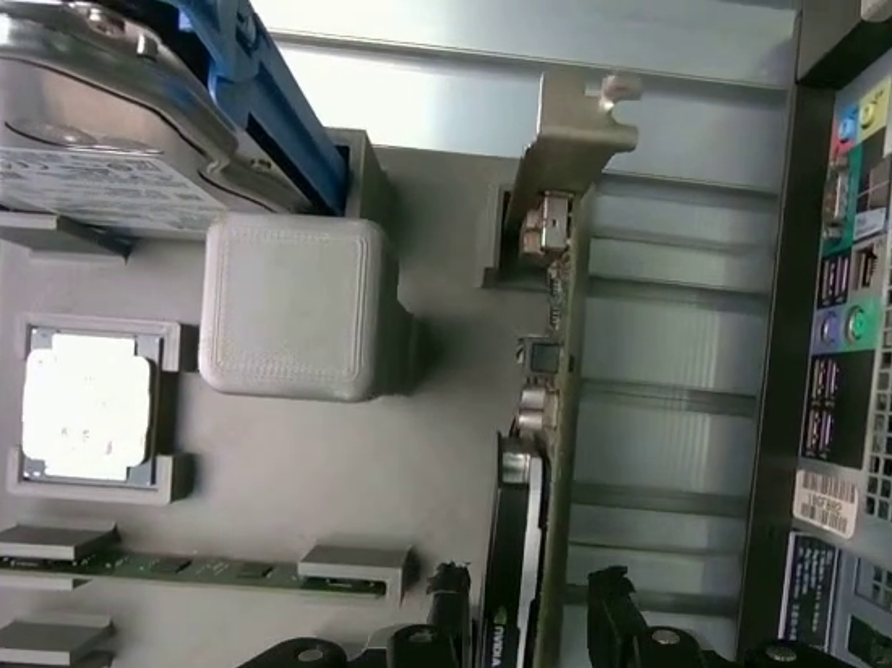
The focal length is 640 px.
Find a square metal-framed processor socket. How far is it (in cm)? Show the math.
Pixel: (93, 389)
Opposite edges: (98, 499), (108, 319)
Apparent size = sqrt((108 - 98)**2 + (499 - 319)**2) = 180 px
Real size ~ 6.5 cm
Depth = focal length * real size / apparent size = 640 * 6.5 / 180 = 23.1 cm
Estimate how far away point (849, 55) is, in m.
0.208
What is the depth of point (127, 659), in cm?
24.3
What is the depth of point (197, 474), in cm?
24.1
